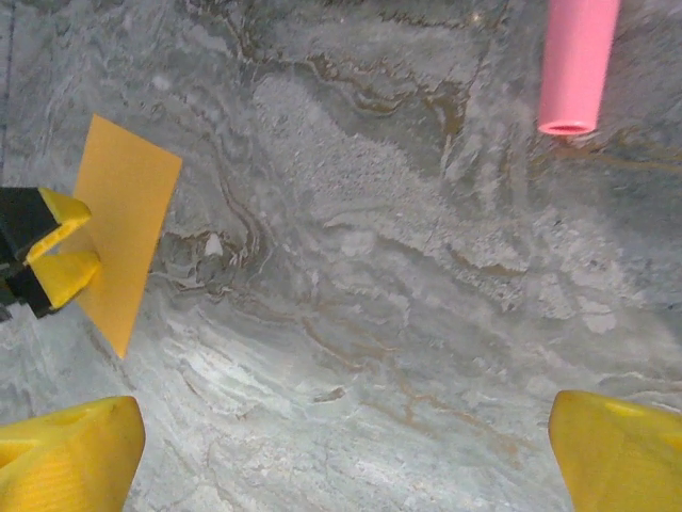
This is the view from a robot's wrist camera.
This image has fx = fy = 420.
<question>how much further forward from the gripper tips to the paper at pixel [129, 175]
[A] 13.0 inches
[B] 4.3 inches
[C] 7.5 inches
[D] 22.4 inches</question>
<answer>[A] 13.0 inches</answer>
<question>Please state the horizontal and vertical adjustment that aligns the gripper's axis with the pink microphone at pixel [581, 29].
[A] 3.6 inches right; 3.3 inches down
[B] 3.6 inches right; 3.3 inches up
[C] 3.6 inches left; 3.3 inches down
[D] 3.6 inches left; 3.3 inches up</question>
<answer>[B] 3.6 inches right; 3.3 inches up</answer>
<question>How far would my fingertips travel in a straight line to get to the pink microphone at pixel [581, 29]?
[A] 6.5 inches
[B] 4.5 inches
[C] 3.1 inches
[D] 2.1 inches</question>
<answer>[A] 6.5 inches</answer>
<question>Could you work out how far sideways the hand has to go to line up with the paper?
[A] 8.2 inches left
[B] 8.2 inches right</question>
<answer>[A] 8.2 inches left</answer>
